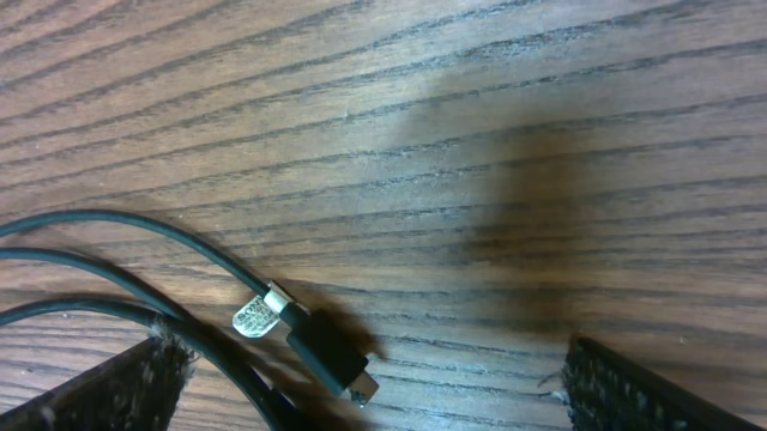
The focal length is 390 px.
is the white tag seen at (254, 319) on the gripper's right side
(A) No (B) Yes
A
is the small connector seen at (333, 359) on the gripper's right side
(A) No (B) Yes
A
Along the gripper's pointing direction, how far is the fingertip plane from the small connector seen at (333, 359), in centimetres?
0.7 centimetres
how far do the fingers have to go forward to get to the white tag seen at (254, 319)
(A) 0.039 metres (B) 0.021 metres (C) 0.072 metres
B
